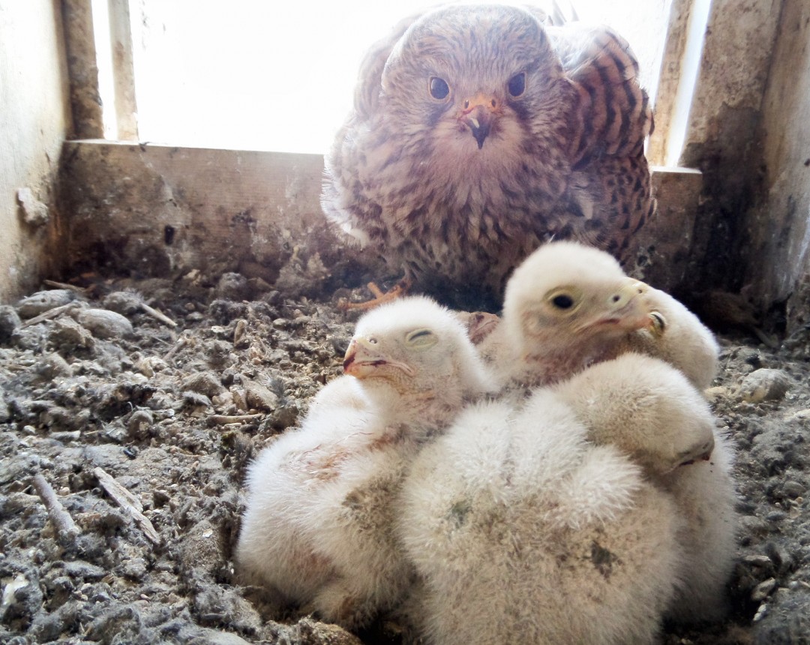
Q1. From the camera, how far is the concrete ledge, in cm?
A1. 51.2 cm.

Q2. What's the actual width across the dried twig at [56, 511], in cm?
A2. 0.6 cm.

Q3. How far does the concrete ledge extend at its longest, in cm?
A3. 35.4 cm.

